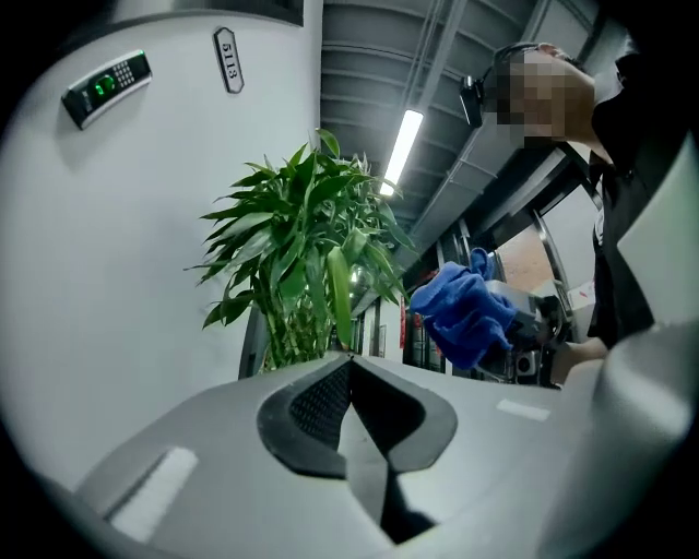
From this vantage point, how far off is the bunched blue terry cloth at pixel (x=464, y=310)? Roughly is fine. around 14 centimeters
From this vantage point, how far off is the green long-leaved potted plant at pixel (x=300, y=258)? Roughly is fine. around 32 centimeters
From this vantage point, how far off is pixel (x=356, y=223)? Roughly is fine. around 49 centimeters
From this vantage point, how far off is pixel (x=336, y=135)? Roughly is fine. around 171 centimeters
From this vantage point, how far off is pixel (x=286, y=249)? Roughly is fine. around 32 centimeters
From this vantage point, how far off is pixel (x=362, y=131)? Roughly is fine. around 164 centimeters
